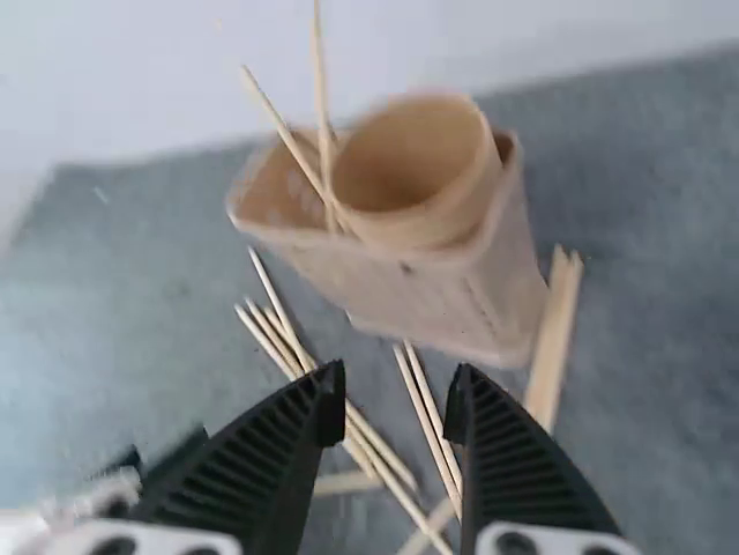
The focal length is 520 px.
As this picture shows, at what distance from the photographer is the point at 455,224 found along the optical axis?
21.6cm

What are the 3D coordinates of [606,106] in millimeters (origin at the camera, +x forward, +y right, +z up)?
(403, 173, 132)

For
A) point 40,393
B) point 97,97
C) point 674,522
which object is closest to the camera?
point 674,522

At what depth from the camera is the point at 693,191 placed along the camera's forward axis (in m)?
0.348

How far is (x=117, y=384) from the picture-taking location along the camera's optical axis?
461mm

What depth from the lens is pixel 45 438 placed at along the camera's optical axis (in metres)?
0.465

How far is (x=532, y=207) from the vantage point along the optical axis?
1.270 feet

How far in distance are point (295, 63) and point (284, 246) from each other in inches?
10.85

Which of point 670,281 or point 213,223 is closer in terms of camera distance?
point 670,281

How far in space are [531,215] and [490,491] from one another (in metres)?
0.323

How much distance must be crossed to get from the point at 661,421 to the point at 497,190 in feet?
0.579

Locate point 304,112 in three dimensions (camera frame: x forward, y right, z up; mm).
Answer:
(545, -81, 173)

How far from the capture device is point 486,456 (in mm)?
93

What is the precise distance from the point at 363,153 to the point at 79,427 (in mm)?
375

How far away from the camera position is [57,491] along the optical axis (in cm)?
43.4

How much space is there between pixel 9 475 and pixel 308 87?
1.474 ft

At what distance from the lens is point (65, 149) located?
65.7cm

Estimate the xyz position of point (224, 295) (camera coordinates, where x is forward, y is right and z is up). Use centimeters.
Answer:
(46.2, -13.9, -1.5)

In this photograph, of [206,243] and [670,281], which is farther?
[206,243]

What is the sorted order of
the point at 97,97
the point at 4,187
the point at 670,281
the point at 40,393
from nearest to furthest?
the point at 670,281
the point at 40,393
the point at 97,97
the point at 4,187

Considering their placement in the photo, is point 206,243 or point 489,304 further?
point 206,243

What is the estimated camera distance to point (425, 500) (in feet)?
1.063

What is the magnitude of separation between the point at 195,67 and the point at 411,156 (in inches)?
13.47
